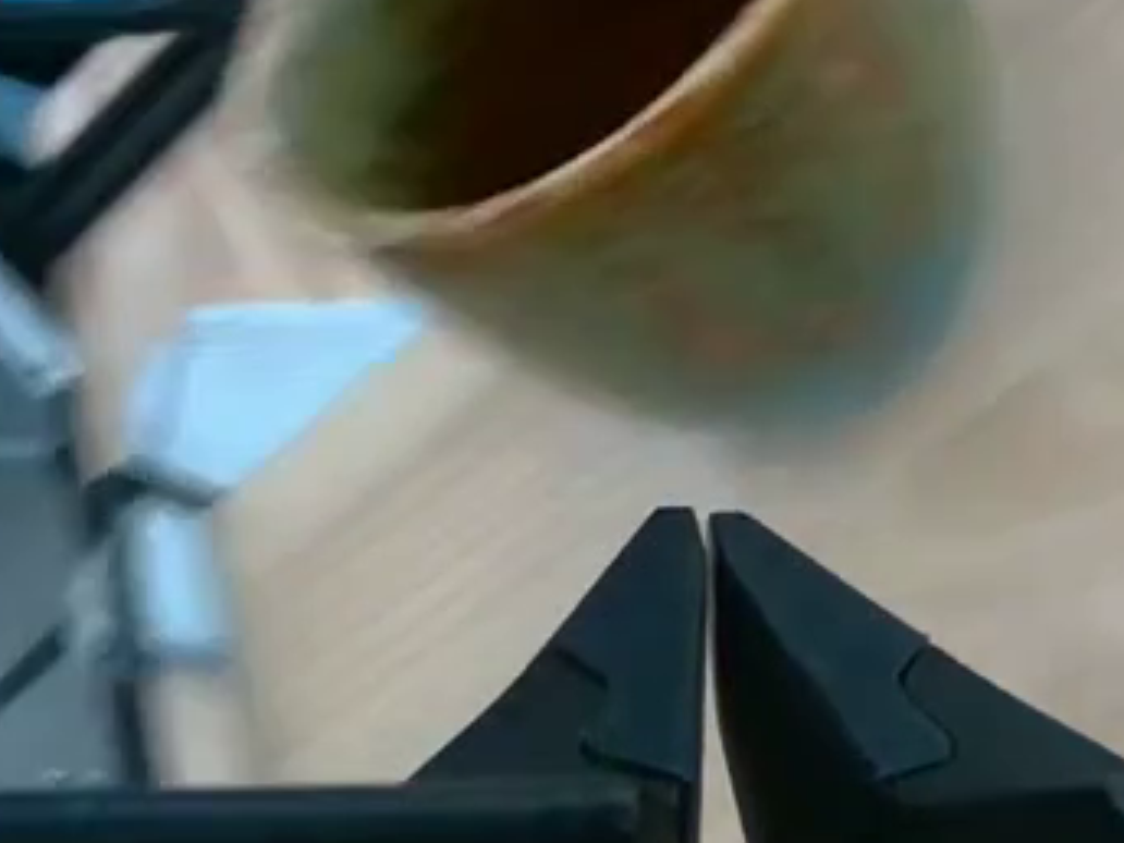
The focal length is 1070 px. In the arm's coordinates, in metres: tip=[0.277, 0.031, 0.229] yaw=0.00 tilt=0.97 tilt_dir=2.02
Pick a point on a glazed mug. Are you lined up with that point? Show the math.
Glazed mug: at (606, 76)
Spot straight below the gripper: (987, 706)
Offset right in the image ≈ -0.041 m
Offset up in the image ≈ 0.114 m
Image right, in the arm's axes = (cos(yaw), sin(yaw)) = (cos(0.00), sin(0.00)) = (1.000, 0.000)
Image up, in the arm's axes = (-sin(yaw), cos(yaw)) = (0.000, 1.000)
Move = offset right × image right + offset up × image up = -0.041 × (1.000, 0.000) + 0.114 × (0.000, 1.000) = (-0.041, 0.114) m
New position = tip + move = (0.277, 0.031) + (-0.041, 0.114) = (0.236, 0.145) m
Distance to move = √((-0.041)² + 0.114²) = 0.121 m
Lined up (within 0.02 m)? 0.121 ≥ 0.02, so no
